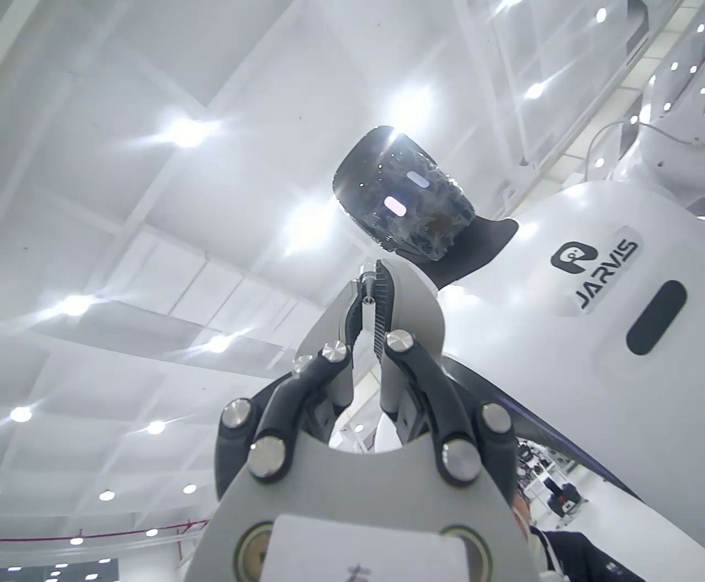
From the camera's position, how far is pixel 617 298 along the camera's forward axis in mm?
204

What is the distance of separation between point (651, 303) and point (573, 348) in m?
0.07

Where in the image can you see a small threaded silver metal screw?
(368,285)

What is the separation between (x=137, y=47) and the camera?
231.3 cm

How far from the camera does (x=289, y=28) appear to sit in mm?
2459

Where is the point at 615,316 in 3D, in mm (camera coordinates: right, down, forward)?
(200, 33, 203)

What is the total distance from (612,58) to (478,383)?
6339mm

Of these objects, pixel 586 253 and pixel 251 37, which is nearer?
pixel 586 253

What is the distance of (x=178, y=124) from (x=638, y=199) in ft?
12.78

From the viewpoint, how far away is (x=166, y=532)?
19.447 ft

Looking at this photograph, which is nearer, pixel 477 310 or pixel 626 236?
pixel 626 236

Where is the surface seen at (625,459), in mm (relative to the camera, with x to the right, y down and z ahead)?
(223, 158, 206)

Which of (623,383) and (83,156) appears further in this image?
(83,156)

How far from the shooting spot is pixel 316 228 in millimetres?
3916

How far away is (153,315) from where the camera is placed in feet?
12.09

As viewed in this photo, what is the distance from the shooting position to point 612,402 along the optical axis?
0.662 ft

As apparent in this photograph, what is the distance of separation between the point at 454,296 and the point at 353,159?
0.25 m

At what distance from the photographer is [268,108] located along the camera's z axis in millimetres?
2845
